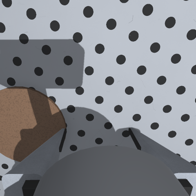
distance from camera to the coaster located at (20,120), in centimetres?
15.3 centimetres.

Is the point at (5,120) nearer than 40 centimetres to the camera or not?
Yes.

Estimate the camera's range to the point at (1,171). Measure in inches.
7.1 inches.

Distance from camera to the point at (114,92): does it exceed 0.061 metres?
Yes.

